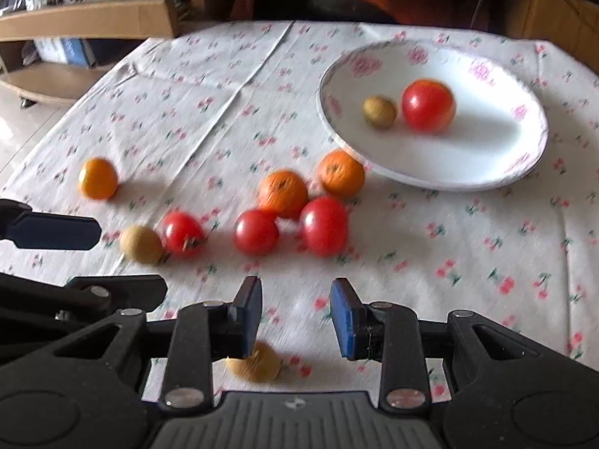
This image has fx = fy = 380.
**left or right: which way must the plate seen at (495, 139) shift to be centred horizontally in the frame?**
Left.

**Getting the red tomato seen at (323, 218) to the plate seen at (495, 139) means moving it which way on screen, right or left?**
Right.

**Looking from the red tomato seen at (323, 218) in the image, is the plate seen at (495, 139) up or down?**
Up.

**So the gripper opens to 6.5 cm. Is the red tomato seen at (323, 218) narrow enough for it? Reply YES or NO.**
YES.

